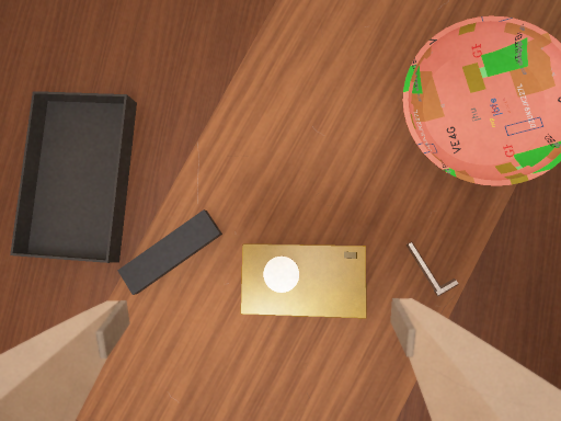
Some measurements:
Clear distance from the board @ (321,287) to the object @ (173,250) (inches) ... 0.9
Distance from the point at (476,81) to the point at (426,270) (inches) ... 6.4
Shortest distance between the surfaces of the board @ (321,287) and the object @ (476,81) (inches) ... 3.3
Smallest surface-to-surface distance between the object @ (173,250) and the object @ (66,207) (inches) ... 0.3
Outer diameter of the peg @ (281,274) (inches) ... 1.1
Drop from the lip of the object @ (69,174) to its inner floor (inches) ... 0.7
